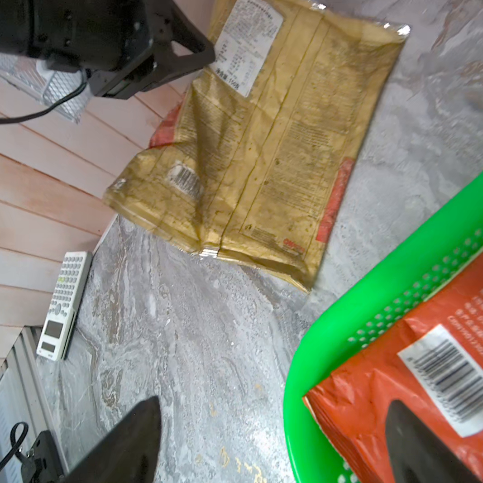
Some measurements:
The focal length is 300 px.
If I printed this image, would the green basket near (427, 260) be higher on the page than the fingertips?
Yes.

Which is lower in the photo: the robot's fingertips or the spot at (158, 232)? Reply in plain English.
The robot's fingertips are lower in the photo.

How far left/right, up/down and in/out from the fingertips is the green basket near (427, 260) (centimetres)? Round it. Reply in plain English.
I can touch the green basket near (427, 260) with my fingertips by moving 8 cm to the right, 0 cm up and 9 cm forward.

